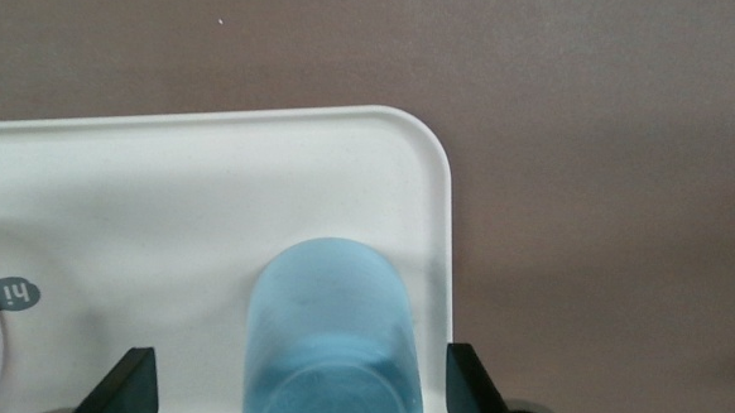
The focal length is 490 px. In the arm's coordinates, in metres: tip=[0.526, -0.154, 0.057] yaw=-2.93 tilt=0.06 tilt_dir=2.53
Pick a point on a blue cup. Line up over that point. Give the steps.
Blue cup: at (331, 368)
Going straight down, the gripper lands at: (304, 354)
Error right in the image ≈ 0.009 m
Error up in the image ≈ 0.010 m (measured in the arm's xy plane; from this camera angle, the point appears below the landing spot)
Image right, in the arm's axes = (cos(yaw), sin(yaw)) = (cos(-2.93), sin(-2.93)) = (-0.978, -0.210)
Image up, in the arm's axes = (-sin(yaw), cos(yaw)) = (0.210, -0.978)
Move = error right × image right + error up × image up = 0.009 × (-0.978, -0.210) + 0.010 × (0.210, -0.978) = (-0.007, -0.012) m
New position = tip + move = (0.526, -0.154) + (-0.007, -0.012) = (0.519, -0.166) m
Distance to move = √((-0.007)² + (-0.012)²) = 0.014 m
Lined up before moving (within 0.02 m)? 0.014 < 0.02, so yes
